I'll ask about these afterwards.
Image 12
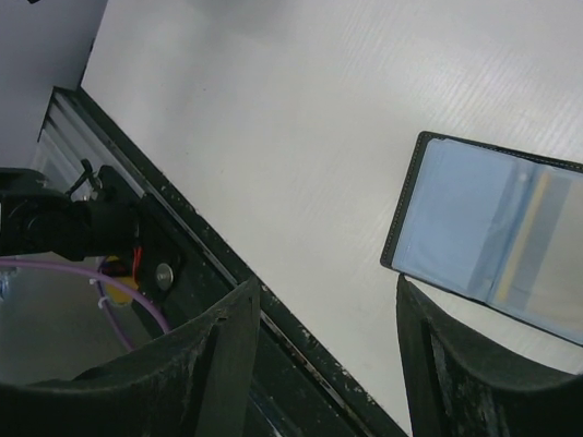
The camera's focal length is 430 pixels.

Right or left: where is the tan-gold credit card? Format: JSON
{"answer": "right"}
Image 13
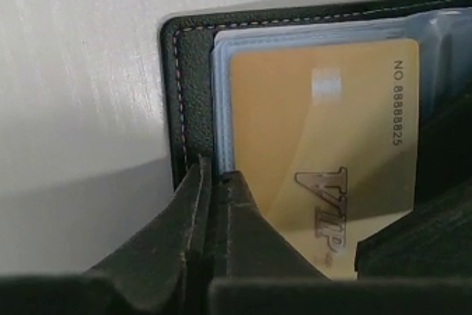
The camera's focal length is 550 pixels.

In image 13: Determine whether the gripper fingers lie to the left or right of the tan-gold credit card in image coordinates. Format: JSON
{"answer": "left"}
